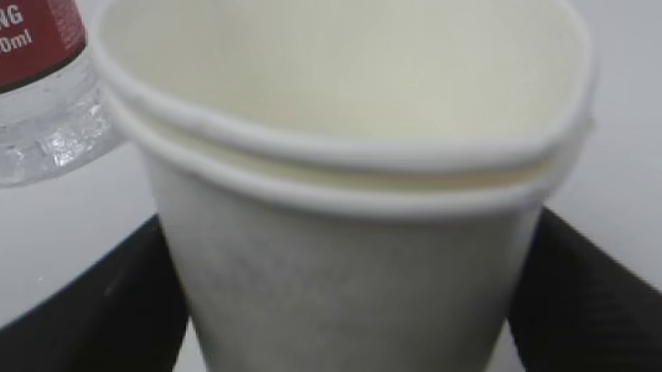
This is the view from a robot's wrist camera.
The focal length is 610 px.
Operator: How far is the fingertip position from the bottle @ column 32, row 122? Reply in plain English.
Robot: I estimate 139 mm.
